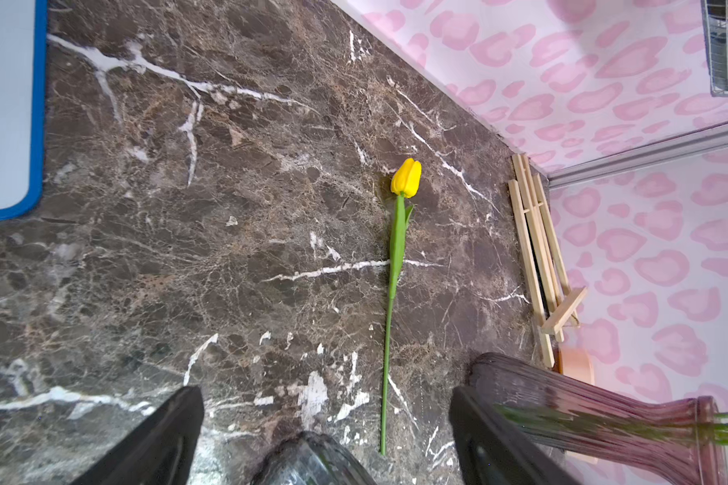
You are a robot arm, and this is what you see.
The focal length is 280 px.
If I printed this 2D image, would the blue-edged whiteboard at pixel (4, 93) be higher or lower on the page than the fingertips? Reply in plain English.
In the 2D image, the blue-edged whiteboard at pixel (4, 93) appears higher than the fingertips.
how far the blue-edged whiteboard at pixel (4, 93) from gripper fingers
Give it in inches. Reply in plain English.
The straight-line distance between the gripper tips and the blue-edged whiteboard is 10.1 inches.
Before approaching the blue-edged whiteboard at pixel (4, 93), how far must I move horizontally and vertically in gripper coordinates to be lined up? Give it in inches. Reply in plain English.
The alignment correction needed for the blue-edged whiteboard at pixel (4, 93) in gripper coordinates is 7.9 inches left and 3.6 inches up.
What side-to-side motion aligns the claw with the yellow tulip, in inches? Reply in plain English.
To be in line with the yellow tulip, the fingertips should slide 4.1 inches right.
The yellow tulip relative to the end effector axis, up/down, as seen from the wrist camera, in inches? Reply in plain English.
In the gripper frame, the vertical correction needed to align with the yellow tulip is 0.4 inches up.
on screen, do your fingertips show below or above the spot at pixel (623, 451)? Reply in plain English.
The fingertips appear above the spot at pixel (623, 451) in the image.
